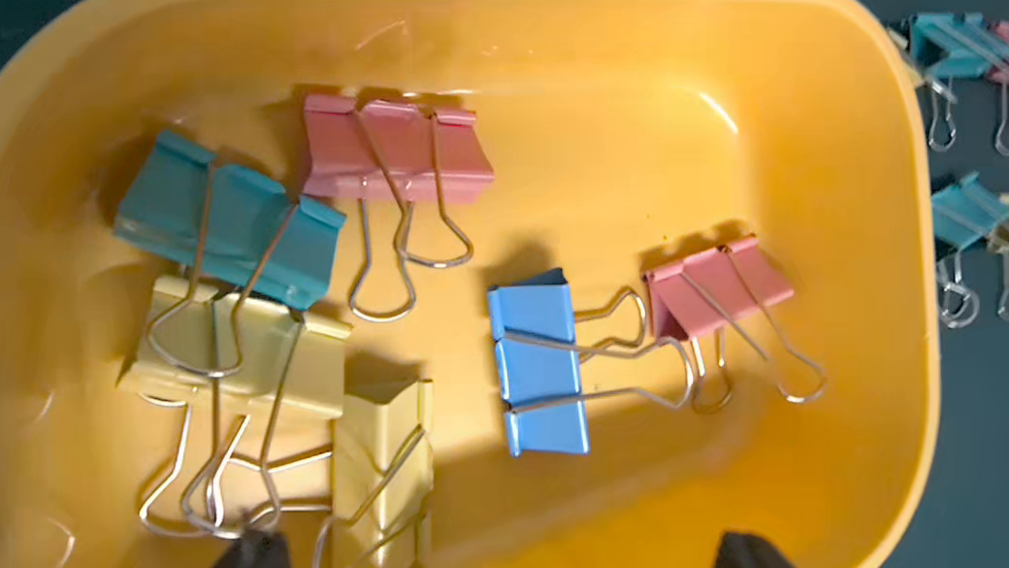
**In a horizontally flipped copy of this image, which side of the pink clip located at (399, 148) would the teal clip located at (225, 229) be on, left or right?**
right

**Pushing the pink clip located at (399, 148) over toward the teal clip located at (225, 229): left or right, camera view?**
left

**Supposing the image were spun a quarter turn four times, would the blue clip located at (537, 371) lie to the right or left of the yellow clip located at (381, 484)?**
right

